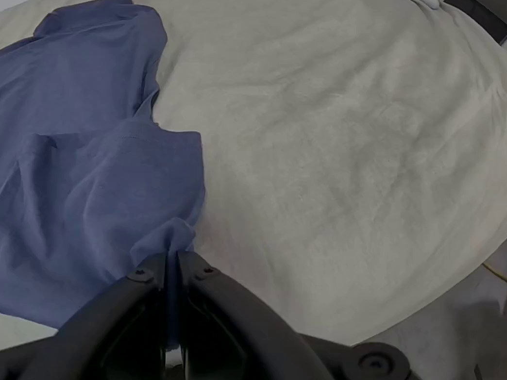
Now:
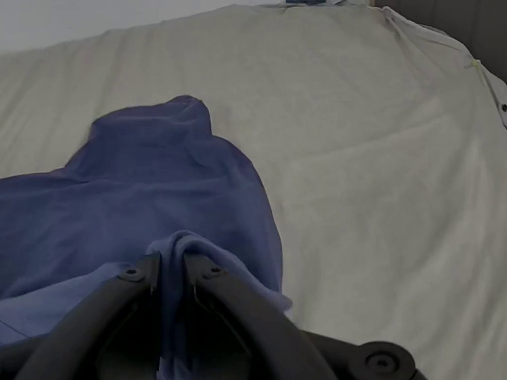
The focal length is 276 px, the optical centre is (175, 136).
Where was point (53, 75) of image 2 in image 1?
[25, 12]
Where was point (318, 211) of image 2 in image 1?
[197, 21]
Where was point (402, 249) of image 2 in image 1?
[262, 32]
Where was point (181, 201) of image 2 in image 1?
[104, 29]
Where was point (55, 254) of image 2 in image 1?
[22, 69]
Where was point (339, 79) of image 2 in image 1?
out of view
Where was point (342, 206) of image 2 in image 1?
[215, 18]
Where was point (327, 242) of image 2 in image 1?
[200, 31]
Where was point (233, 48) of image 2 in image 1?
out of view
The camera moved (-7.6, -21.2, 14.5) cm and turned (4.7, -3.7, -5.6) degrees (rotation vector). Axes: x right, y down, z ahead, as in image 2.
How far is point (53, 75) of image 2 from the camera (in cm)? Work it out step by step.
Same point in image 1: (25, 12)
Lens distortion: too large to triangulate
Depth by eye ≈ 62.4 cm
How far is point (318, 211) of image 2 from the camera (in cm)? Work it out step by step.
Same point in image 1: (197, 21)
Lens distortion: too large to triangulate
Depth by eye ≈ 25.6 cm
